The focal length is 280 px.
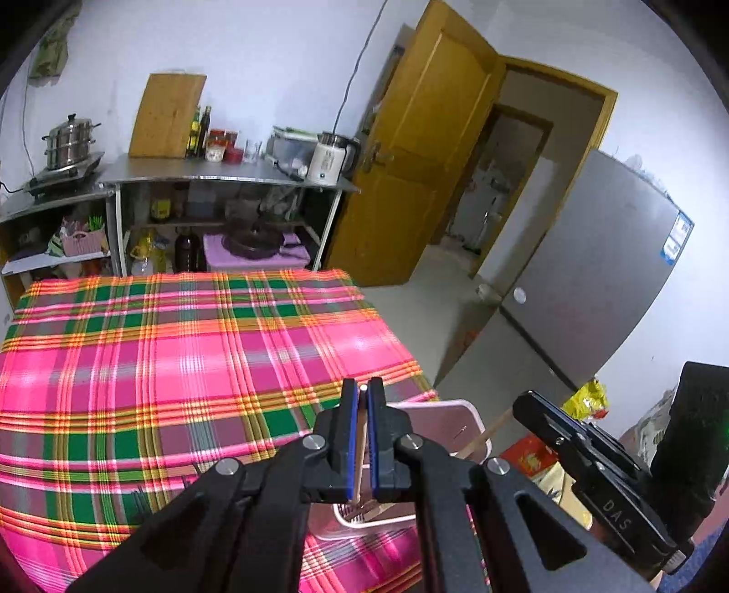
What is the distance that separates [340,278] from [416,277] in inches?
76.12

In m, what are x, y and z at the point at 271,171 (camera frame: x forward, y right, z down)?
(1.136, -0.410, -0.658)

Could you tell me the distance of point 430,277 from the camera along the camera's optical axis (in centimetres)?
255.4

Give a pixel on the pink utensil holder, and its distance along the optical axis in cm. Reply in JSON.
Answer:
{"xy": [451, 424], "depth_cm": 26.6}

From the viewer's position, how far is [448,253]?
3.336 meters

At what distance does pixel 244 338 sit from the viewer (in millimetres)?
403

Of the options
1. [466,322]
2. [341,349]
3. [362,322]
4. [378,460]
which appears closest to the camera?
[378,460]

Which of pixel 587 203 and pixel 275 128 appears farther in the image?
pixel 275 128

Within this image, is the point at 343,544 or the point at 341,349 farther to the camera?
the point at 341,349

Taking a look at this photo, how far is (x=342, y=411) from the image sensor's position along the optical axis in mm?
95

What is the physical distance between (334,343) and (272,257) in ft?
3.193

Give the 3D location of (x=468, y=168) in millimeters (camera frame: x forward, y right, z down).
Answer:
(2825, 1276, -1712)

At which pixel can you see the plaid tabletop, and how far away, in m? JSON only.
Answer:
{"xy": [182, 356], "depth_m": 0.328}

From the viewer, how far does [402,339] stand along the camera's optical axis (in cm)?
169.9

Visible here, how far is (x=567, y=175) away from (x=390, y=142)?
6.206 feet

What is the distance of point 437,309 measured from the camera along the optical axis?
2.144m

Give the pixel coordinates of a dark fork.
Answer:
(141,500)

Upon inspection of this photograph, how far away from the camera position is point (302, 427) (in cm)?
32.8

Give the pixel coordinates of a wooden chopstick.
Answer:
(361, 456)

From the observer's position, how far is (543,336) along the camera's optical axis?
89.7 cm

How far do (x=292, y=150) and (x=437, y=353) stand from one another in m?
1.436
